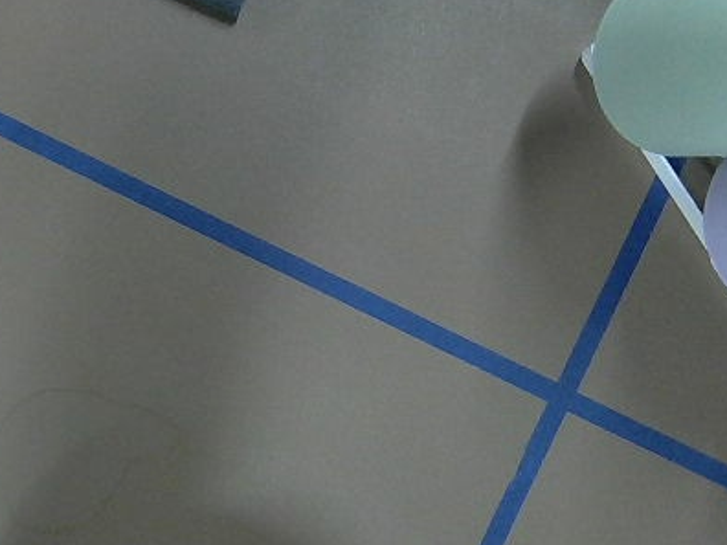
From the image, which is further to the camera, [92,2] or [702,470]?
[702,470]

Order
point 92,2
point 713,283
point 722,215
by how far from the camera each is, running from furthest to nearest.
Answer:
1. point 713,283
2. point 92,2
3. point 722,215

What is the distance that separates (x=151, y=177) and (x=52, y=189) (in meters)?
0.046

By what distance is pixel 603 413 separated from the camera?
0.408 metres

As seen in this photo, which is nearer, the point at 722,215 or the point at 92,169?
the point at 722,215

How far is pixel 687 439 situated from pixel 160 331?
0.820 feet

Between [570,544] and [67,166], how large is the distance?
29.2 centimetres

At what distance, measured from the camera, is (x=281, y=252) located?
1.291ft

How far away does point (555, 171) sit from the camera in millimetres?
405

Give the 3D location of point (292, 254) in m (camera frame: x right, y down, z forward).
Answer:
(-0.033, -0.009, 0.394)

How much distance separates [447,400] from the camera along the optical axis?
1.315 ft

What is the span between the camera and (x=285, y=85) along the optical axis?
0.393 m

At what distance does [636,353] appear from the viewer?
1.341 feet

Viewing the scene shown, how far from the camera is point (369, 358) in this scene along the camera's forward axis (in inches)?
15.65

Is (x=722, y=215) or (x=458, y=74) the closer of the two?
(x=722, y=215)

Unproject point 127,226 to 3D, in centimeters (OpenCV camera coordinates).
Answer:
(-10.9, -2.1, 38.7)

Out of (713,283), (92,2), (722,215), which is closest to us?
(722,215)

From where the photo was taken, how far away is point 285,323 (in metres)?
0.394

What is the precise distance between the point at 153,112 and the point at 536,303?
200 mm

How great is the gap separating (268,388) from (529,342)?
4.85 inches

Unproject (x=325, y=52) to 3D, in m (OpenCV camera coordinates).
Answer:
(-0.018, -0.104, 0.395)

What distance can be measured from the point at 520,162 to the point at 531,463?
5.52 inches

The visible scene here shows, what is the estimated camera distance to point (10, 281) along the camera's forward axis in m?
0.382
